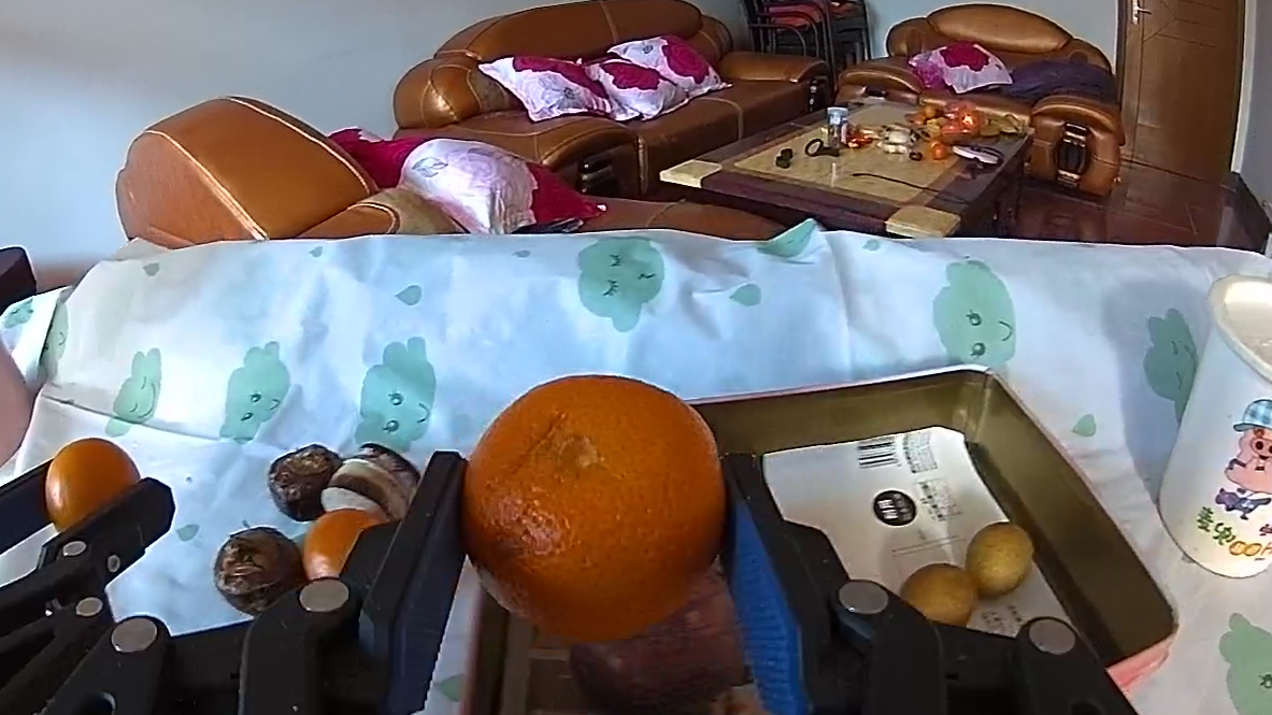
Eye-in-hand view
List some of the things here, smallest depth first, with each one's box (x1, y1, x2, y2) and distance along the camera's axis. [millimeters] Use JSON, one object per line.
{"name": "brown mushroom", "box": [214, 527, 306, 616], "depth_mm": 213}
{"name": "brown mushroom", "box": [328, 444, 419, 521], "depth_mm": 248}
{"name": "brown mushroom", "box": [268, 444, 342, 521], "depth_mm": 258}
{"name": "brown leather sofa", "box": [116, 97, 778, 247], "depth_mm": 1136}
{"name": "pink floral pillow", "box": [400, 138, 603, 233], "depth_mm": 1372}
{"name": "wooden coffee table", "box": [660, 99, 1030, 237], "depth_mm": 1652}
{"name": "pink floral pillow", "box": [481, 56, 615, 121], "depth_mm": 2373}
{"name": "brown leather sofa", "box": [837, 3, 1125, 196], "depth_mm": 2402}
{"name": "pink floral pillow", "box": [586, 56, 688, 120], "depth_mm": 2624}
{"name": "pink floral pillow", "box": [909, 42, 1012, 94], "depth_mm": 2874}
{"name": "pink floral pillow", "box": [609, 35, 727, 98], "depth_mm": 2959}

